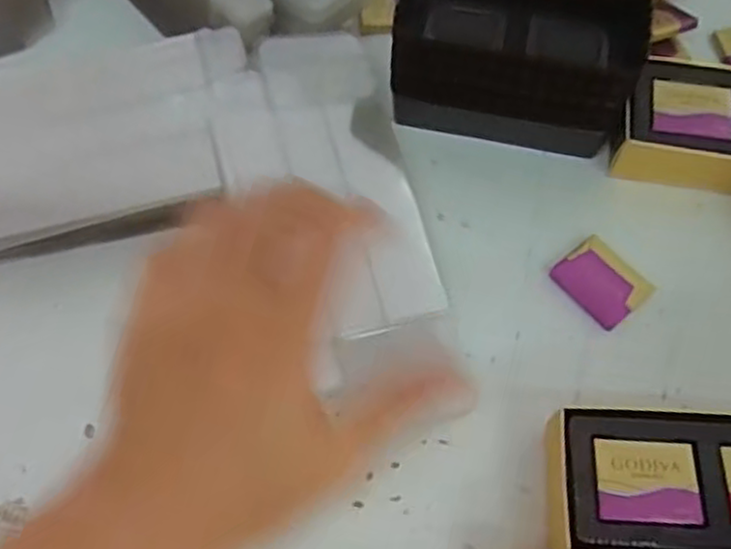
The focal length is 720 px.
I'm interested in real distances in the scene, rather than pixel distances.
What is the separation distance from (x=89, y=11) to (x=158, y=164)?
13.0 cm

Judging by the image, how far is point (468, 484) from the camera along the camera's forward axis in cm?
31.0

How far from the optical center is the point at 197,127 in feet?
1.15

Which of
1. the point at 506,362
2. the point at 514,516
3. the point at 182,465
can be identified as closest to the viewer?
the point at 182,465

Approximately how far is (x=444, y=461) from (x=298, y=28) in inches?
9.05

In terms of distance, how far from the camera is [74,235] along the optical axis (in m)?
0.34

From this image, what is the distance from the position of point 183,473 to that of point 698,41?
36.6 cm

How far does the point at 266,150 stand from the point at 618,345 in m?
0.19

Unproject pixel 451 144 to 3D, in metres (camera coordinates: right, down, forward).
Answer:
(0.046, -0.069, 0.385)

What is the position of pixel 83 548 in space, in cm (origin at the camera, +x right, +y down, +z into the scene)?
(-8.3, 8.1, 21.1)

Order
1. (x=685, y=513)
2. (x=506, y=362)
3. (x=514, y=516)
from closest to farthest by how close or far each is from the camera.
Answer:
(x=685, y=513), (x=514, y=516), (x=506, y=362)

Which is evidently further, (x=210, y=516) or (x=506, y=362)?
(x=506, y=362)

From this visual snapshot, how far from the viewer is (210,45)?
0.37 metres

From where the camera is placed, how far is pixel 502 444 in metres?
0.32

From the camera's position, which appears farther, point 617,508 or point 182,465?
point 617,508

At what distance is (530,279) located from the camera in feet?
1.16

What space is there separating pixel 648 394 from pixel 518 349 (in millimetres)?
61

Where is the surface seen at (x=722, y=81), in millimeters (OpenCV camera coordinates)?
(180, -97, 368)

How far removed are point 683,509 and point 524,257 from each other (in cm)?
13.5

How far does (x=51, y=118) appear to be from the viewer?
0.35 metres

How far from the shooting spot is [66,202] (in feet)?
1.12

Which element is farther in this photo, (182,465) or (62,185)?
(62,185)

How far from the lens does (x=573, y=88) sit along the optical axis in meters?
0.34
